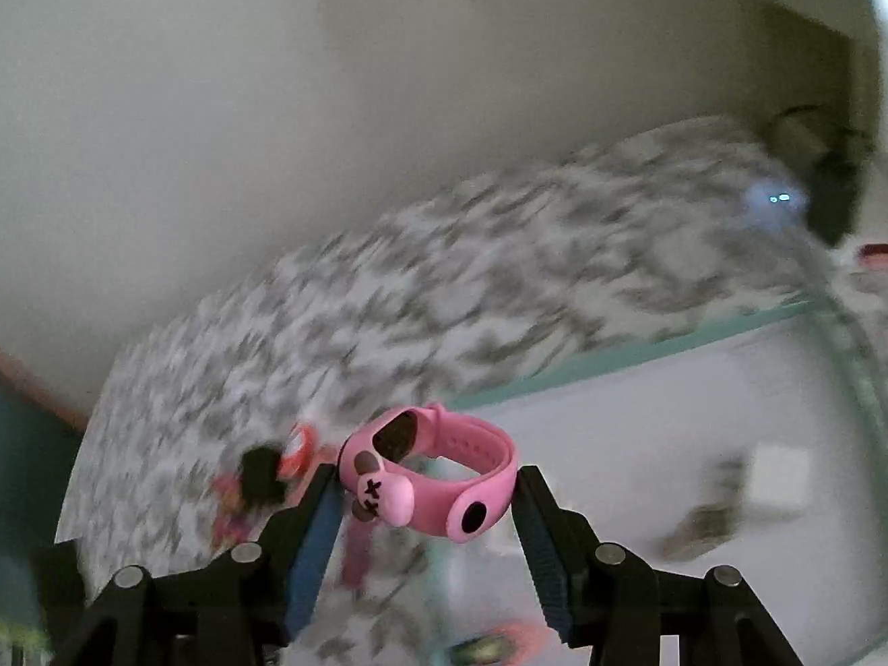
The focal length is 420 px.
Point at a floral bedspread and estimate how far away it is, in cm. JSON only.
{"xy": [477, 286], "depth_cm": 37.4}
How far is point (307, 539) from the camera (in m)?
0.08
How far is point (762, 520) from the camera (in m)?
0.17
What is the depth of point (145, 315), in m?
0.77
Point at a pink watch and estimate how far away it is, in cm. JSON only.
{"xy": [458, 511], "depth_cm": 9.4}
